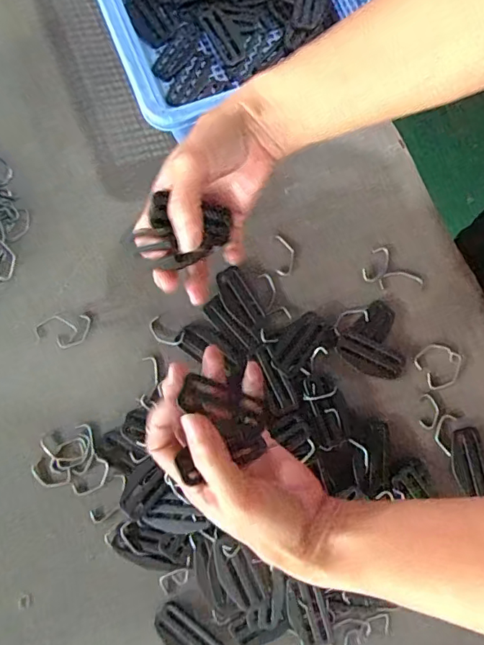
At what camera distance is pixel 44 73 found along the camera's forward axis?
46.9 centimetres

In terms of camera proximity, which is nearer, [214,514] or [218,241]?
[214,514]

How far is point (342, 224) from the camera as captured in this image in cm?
44.4

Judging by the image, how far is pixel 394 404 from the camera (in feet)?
1.333

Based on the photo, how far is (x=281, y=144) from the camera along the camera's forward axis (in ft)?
1.079

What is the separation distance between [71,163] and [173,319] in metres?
0.178

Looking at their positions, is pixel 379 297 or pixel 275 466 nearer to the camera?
pixel 275 466

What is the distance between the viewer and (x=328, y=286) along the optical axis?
0.427 meters

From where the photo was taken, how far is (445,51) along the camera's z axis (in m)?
0.269

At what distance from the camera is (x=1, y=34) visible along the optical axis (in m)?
0.471

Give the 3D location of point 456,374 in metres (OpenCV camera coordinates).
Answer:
(0.182, 0.044, 0.413)

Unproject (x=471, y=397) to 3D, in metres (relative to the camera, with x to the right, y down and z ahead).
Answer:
(0.193, 0.063, 0.411)

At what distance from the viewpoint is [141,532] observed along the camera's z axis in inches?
15.04

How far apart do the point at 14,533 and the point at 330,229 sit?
36.6cm

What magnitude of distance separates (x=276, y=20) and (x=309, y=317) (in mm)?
290

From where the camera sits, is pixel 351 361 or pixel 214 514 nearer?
pixel 214 514

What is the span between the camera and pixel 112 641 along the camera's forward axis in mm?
374

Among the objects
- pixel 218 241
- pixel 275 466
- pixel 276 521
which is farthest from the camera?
pixel 218 241

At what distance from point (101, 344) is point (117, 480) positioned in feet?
0.368

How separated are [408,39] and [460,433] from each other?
0.963 ft

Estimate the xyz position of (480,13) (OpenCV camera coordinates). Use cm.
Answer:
(12.4, -16.1, 25.4)

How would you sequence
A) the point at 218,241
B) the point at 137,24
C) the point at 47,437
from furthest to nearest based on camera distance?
1. the point at 137,24
2. the point at 47,437
3. the point at 218,241
